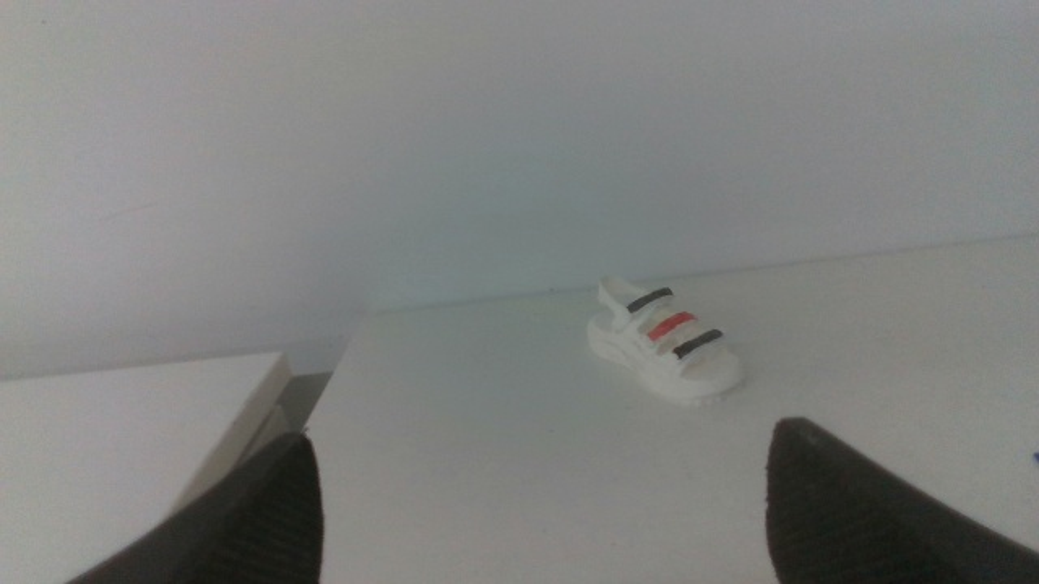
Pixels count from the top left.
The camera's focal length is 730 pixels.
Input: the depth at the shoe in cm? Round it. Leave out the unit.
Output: 47
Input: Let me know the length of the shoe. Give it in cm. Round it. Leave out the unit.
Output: 11
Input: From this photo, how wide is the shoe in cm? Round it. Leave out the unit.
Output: 5
